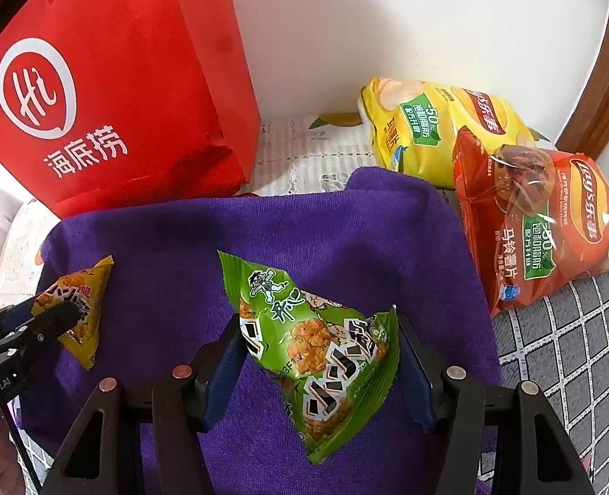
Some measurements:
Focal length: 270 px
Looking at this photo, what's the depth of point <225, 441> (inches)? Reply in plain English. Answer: Point <225, 441> sits 4.8 inches from the camera.
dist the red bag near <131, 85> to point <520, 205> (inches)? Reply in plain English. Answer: The straight-line distance between the red bag near <131, 85> and point <520, 205> is 8.9 inches.
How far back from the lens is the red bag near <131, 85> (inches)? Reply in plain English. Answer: Measured from the camera, the red bag near <131, 85> is 3.9 inches away.
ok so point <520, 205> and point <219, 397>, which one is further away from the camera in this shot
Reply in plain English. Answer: Of point <520, 205> and point <219, 397>, the more remote from the camera is point <520, 205>.
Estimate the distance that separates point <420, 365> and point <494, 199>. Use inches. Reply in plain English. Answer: The segment joining point <420, 365> and point <494, 199> has a length of 4.4 inches.
